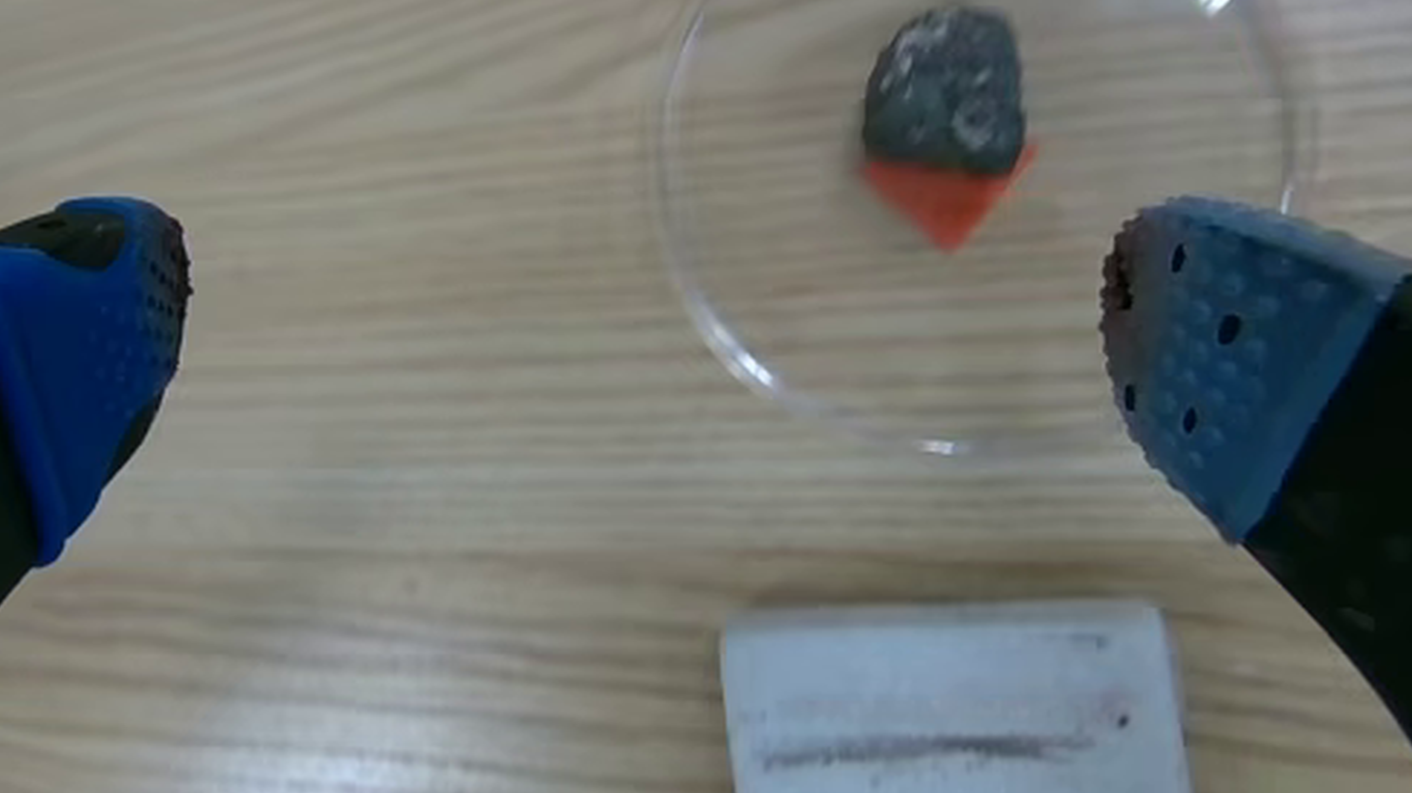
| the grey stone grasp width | 2 centimeters |
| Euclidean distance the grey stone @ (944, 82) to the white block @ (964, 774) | 10 centimeters |
